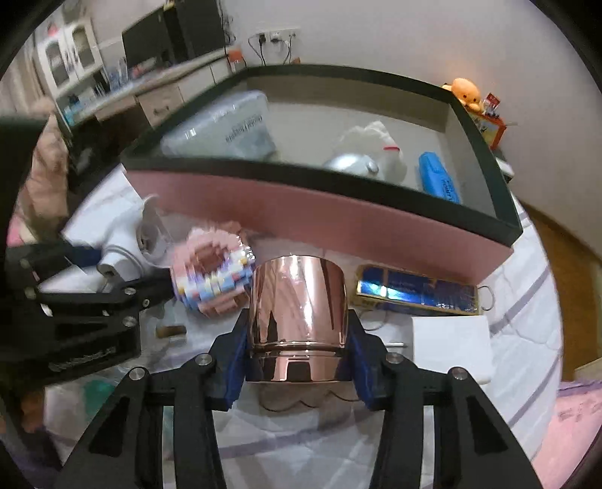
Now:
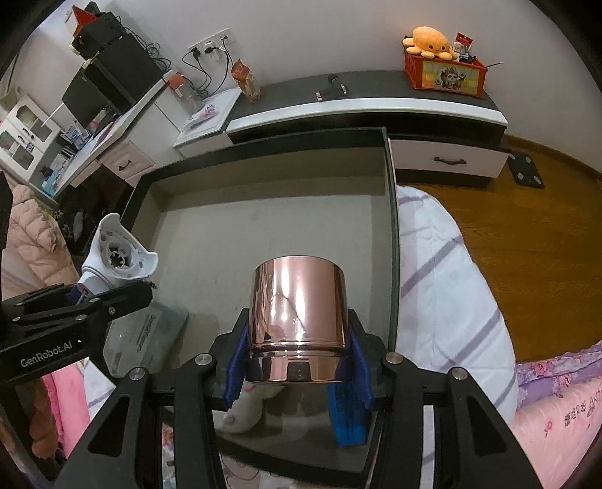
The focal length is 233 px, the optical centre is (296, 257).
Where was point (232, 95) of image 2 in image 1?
hidden
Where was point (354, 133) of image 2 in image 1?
[433, 88]
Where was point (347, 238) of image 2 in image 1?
[423, 140]
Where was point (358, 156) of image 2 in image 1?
[431, 103]
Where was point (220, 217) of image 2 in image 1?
[315, 110]
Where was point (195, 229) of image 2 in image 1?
[287, 112]
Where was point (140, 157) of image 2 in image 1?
[180, 106]
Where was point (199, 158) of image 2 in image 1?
[315, 66]
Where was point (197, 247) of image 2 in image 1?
[290, 120]
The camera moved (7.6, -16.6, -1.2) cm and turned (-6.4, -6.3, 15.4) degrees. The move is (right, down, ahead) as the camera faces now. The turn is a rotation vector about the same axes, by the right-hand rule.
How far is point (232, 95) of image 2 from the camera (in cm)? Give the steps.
Match in image 1: hidden, so can't triangulate
Depth by eye ≈ 90.3 cm
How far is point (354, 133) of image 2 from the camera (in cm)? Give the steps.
Match in image 1: (433, 88)
Lens distortion: too large to triangulate
Depth by eye ≈ 15.7 cm
